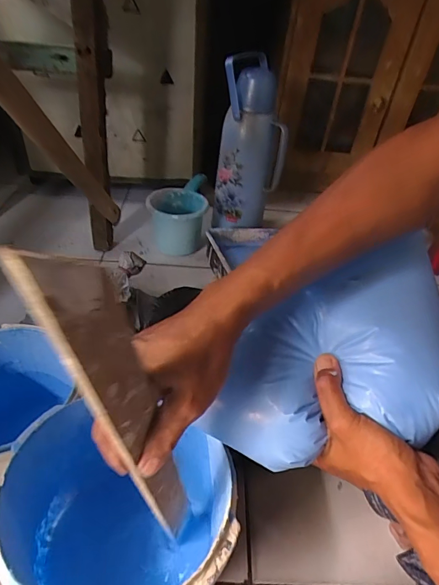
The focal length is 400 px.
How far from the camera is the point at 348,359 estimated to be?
32.2 centimetres

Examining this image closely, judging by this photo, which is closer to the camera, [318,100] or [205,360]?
[205,360]

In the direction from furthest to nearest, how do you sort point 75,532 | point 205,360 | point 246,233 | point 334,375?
point 246,233 > point 75,532 > point 334,375 > point 205,360

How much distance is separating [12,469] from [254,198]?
783mm

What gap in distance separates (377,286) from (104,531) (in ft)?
1.344

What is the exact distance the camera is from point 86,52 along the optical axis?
0.649 m

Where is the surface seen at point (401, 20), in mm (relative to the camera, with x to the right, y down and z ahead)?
(444, -663, 1008)

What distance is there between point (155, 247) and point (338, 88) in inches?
26.60

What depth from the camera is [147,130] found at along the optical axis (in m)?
0.980

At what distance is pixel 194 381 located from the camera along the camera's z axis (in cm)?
24.8

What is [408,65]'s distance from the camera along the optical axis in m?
1.075

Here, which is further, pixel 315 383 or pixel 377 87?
pixel 377 87

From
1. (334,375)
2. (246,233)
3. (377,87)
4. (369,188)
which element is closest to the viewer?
(369,188)

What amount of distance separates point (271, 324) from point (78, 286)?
209 millimetres

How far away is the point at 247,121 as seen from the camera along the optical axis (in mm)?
844

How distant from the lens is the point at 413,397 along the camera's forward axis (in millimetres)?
297

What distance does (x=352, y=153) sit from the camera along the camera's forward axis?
1181 mm

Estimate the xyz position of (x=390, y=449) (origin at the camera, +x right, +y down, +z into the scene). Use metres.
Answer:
(0.122, 0.112, 0.282)

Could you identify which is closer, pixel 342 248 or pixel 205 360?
pixel 205 360

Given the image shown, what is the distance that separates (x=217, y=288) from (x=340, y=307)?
115mm

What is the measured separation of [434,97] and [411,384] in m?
1.111

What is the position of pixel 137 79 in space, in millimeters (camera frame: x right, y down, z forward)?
(-179, -464, 892)

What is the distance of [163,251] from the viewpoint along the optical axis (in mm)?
951
